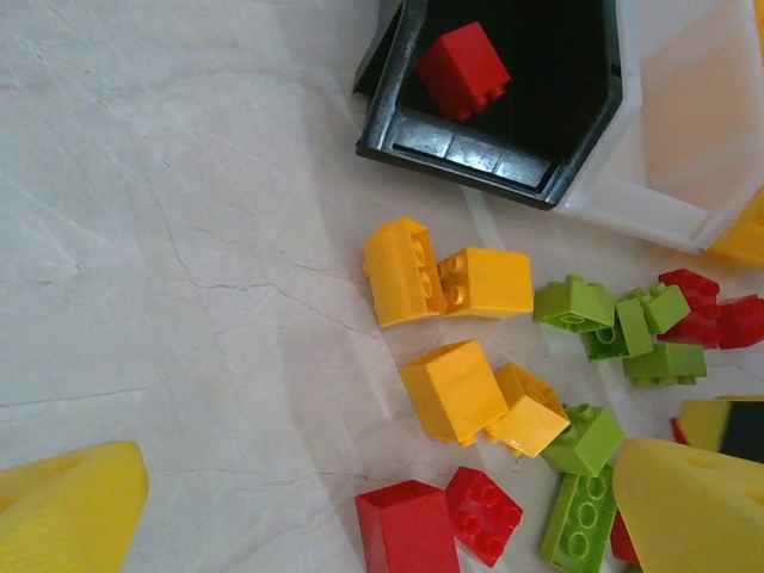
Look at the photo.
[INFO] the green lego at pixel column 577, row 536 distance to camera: 24.4 cm
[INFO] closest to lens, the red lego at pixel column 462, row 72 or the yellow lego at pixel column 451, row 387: the yellow lego
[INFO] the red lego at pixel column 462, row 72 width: 4.3 cm
